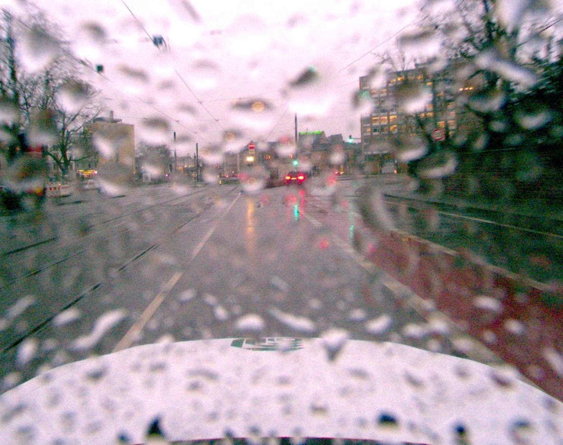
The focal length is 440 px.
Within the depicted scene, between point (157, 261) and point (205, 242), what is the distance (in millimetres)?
2136

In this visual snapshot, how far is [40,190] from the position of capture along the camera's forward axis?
2658 cm

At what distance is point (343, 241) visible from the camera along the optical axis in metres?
9.88

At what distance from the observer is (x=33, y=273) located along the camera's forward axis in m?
6.95

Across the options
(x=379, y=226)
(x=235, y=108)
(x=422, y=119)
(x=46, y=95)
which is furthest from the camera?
(x=235, y=108)

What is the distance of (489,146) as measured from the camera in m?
23.0

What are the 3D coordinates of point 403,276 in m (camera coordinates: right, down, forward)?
(1.74, 0.75, 6.52)

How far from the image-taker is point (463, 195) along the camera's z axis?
2232cm

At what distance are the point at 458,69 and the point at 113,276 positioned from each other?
25.1 m

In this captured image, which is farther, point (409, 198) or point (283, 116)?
point (283, 116)

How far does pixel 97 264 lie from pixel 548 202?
17533 millimetres

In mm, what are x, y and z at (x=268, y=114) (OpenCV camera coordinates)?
(-1221, -10110, 40357)

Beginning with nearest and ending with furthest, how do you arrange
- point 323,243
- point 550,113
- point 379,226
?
point 323,243 < point 379,226 < point 550,113

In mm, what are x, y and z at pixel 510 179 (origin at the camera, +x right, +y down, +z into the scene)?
(10569, -2051, 20658)

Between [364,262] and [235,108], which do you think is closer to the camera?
[364,262]

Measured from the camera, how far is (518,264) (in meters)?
7.22

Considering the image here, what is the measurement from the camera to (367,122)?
2323 centimetres

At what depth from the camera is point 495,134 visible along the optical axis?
28.5 m

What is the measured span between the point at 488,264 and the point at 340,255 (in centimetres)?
239

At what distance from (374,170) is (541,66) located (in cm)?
1035

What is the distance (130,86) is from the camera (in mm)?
13308

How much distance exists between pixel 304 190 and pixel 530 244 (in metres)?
28.5
